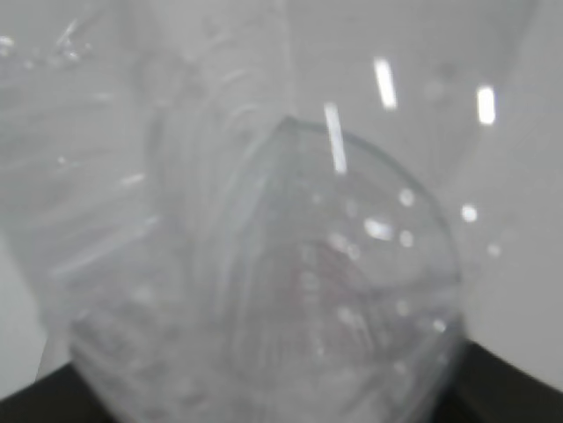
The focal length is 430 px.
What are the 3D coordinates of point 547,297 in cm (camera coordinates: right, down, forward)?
(17.0, 6.5, 28.0)

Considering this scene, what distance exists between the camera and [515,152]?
0.994 feet

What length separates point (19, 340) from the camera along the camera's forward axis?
0.41 metres

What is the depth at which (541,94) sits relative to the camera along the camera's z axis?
0.31 m

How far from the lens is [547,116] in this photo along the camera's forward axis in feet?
1.00

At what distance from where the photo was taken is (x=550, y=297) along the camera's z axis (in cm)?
27.9

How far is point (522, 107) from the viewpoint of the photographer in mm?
310

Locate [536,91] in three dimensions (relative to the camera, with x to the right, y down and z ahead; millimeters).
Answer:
(181, -75, 312)

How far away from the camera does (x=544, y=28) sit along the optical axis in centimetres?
31.8

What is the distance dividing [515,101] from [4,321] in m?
0.46

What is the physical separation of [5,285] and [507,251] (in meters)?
0.41

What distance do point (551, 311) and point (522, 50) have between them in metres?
0.18

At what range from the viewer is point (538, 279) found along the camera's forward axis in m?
0.28

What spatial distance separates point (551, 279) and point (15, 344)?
444 millimetres

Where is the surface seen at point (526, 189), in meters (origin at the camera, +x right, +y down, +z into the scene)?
(0.165, -0.004, 0.296)

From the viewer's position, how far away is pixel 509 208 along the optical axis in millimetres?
294
